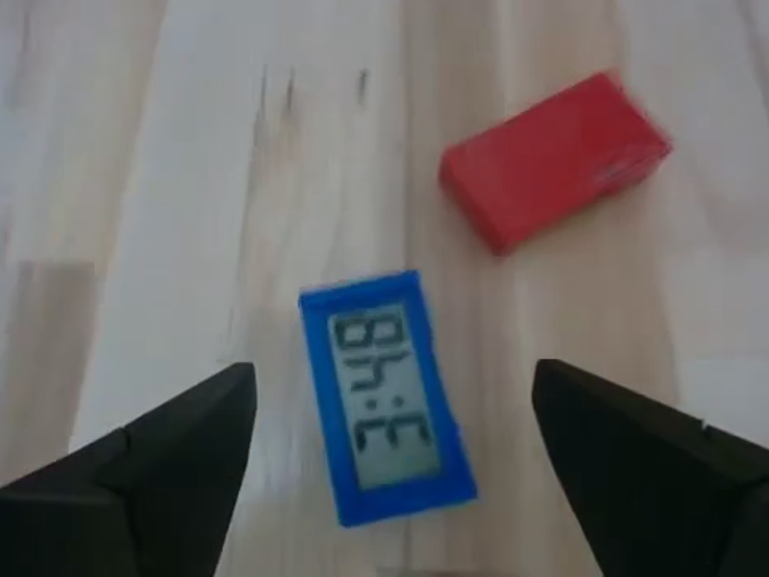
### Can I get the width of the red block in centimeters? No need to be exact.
approx. 4 centimeters

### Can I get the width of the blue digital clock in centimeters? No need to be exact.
approx. 3 centimeters

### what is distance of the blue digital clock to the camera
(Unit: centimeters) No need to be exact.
approx. 14 centimeters

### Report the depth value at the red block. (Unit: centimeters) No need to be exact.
approx. 16 centimeters

